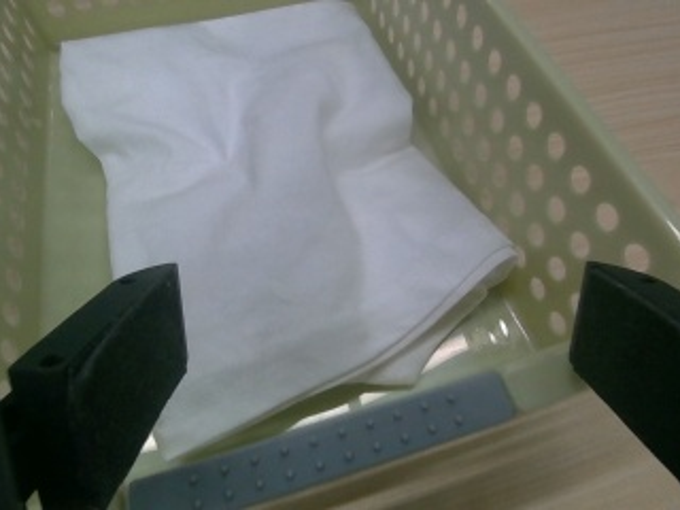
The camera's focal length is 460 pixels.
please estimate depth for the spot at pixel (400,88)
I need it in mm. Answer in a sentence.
The range from the camera to the spot at pixel (400,88) is 238mm.
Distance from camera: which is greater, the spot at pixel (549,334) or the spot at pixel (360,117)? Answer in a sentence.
Depth comparison of the spot at pixel (549,334) and the spot at pixel (360,117): the farther is the spot at pixel (360,117).
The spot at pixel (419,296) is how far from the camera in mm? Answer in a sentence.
From the lens, the spot at pixel (419,296) is about 180mm away.
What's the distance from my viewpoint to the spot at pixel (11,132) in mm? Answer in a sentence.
The depth at the spot at pixel (11,132) is 203mm.
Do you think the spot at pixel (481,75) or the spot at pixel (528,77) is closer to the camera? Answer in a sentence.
Between the spot at pixel (481,75) and the spot at pixel (528,77), the one that comes first in depth is the spot at pixel (528,77).
